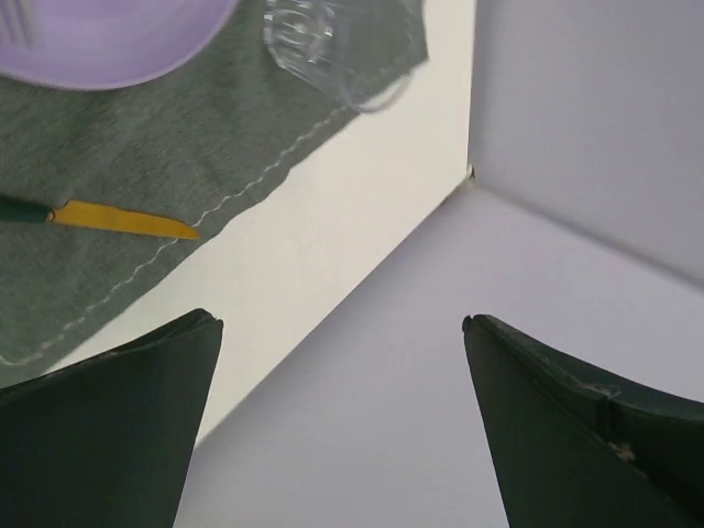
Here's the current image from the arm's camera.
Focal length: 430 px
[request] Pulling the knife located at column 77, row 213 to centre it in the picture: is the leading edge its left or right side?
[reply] right
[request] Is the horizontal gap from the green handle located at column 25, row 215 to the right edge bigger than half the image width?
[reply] yes
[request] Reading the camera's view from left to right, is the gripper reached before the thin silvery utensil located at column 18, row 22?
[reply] no
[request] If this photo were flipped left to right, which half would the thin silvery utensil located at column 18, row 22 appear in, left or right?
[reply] right
